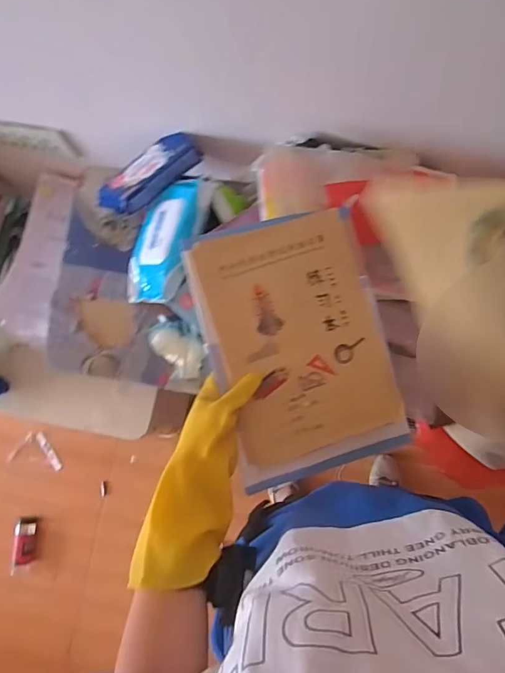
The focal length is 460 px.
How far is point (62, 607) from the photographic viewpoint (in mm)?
1319

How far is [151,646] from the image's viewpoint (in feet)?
1.20

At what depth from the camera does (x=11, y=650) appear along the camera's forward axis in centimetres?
129.7

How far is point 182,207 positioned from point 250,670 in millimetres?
538

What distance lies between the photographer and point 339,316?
0.52 metres

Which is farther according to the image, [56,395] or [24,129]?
[56,395]

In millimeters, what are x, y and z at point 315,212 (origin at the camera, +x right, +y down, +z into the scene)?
(75, -144, 546)

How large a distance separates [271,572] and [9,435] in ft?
4.26

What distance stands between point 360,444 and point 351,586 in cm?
22.5

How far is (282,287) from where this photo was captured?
524 millimetres

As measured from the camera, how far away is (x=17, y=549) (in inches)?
52.05

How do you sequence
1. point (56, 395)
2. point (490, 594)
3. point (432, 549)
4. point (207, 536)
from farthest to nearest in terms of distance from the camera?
point (56, 395)
point (207, 536)
point (432, 549)
point (490, 594)

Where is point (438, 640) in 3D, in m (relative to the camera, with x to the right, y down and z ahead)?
(0.109, 0.178, 0.254)

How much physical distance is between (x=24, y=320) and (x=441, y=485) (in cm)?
106.5

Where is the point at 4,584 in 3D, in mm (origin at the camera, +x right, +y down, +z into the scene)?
(-736, 742, 1368)

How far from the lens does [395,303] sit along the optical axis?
54.3 centimetres

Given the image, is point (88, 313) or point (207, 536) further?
point (88, 313)

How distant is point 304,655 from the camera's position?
0.24m

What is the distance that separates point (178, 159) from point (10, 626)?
139.6 centimetres

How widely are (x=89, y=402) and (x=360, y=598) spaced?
2.952 feet

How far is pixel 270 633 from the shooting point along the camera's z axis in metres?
0.27

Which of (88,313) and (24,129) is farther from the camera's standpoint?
(24,129)

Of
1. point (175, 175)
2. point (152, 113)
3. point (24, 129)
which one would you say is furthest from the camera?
point (152, 113)
